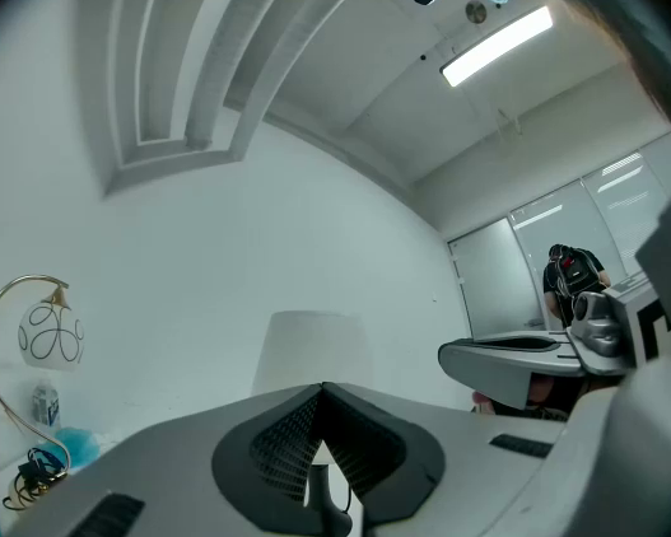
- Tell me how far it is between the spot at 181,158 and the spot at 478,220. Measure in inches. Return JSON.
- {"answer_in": 100.7}
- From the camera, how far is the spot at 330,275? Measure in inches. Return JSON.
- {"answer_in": 36.4}
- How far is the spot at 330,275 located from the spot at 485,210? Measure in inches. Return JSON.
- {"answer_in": 78.7}
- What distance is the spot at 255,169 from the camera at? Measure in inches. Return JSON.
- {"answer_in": 35.2}
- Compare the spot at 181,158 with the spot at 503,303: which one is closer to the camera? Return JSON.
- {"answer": "spot at 181,158"}
